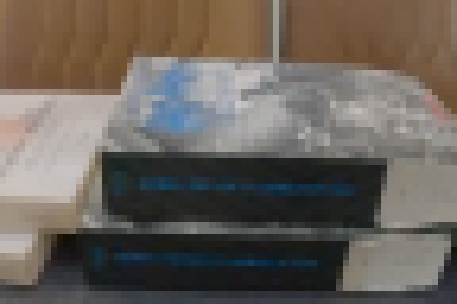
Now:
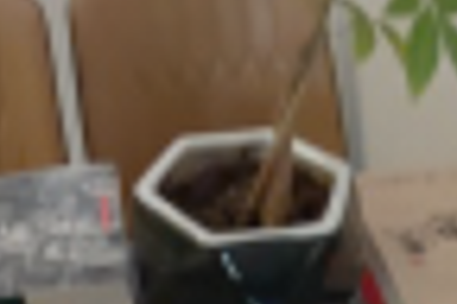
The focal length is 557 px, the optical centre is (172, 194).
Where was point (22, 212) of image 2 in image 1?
[347, 94]
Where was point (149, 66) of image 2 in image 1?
[353, 31]
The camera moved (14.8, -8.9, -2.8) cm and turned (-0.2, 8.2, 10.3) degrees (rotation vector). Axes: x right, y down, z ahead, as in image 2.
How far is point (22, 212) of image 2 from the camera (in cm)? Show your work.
Match in image 1: (347, 94)
Lens distortion: too large to triangulate
Estimated depth ≈ 36.5 cm
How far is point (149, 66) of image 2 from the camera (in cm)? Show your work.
Match in image 1: (353, 31)
Lens distortion: too large to triangulate
Estimated depth ≈ 84.9 cm
